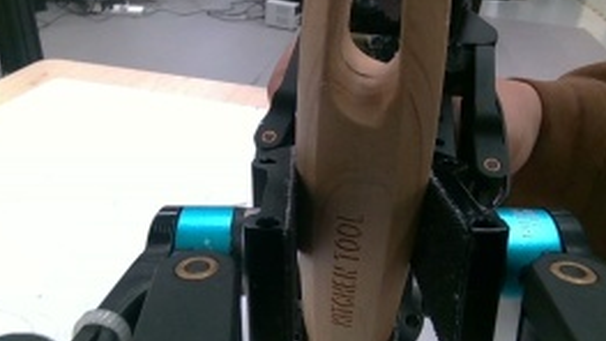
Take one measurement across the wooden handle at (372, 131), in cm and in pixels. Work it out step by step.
Real span ~ 2.3 cm
Edge pixels: (298, 125), (433, 136)
Span in pixels = sqrt((433 - 298)**2 + (136 - 125)**2) = 135 px
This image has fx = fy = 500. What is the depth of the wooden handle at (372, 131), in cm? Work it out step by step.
Distance = focal length * real span / span in pixels = 500 * 2.3 / 135 = 8.5 cm
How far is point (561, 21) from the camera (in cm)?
363.8
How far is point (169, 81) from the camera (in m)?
0.637
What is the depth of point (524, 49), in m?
2.988
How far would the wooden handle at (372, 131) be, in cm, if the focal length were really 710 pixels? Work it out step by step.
Distance = focal length * real span / span in pixels = 710 * 2.3 / 135 = 12.1 cm
